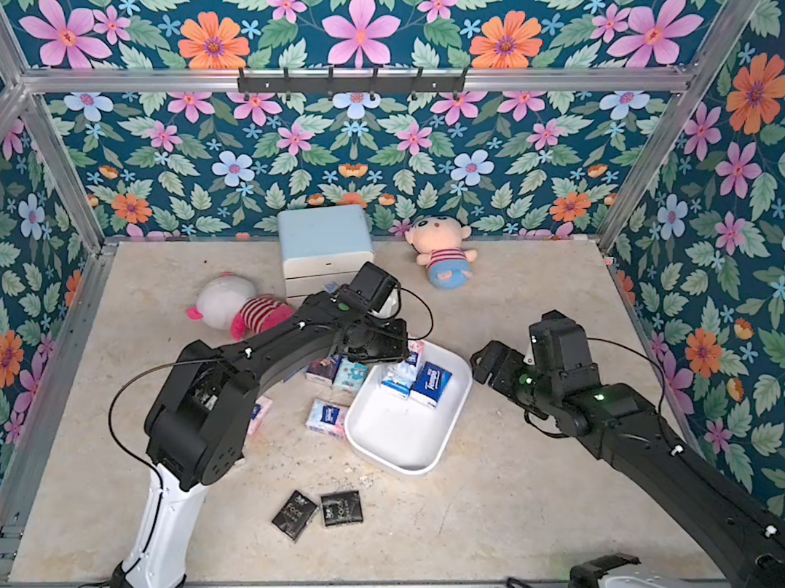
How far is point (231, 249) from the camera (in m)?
1.221
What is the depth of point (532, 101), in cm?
100.3
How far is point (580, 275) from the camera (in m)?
1.178
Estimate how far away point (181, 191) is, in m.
1.162
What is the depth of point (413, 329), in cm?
107.7
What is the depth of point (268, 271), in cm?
115.9
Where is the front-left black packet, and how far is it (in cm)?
(297, 509), 83.0 cm
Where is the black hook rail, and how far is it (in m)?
(286, 85), 0.939 m
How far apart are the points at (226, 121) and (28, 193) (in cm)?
40.2
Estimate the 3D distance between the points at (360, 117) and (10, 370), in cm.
79.8
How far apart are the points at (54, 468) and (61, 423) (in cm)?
8.3
